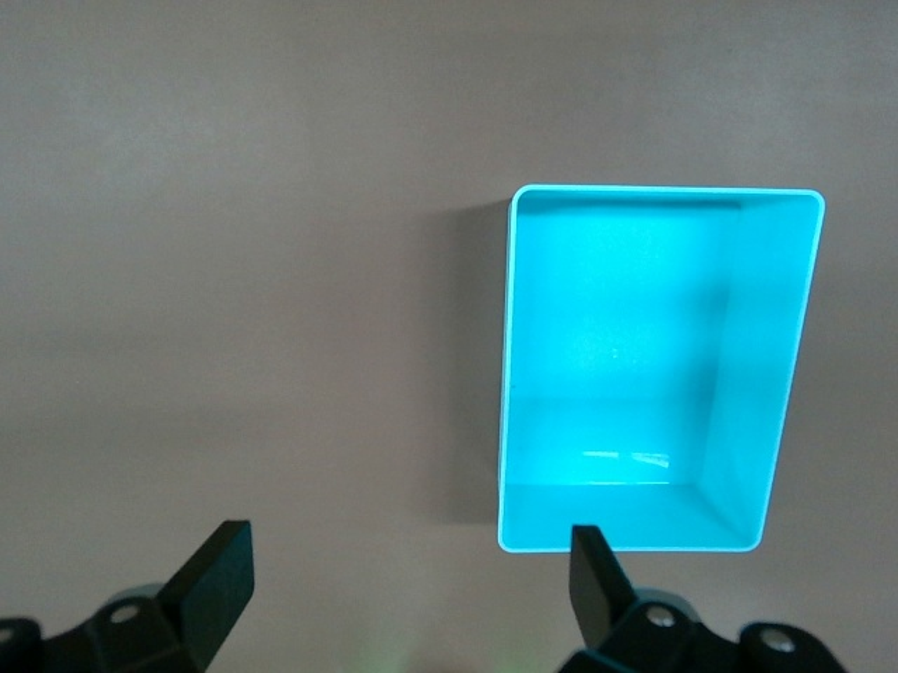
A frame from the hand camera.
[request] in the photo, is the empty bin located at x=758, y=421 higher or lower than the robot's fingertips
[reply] higher
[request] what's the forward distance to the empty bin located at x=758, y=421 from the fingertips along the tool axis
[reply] 31.4 centimetres
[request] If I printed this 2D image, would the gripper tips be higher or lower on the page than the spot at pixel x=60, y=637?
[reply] higher
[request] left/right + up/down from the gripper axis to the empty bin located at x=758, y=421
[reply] right by 28.9 centimetres and down by 5.2 centimetres
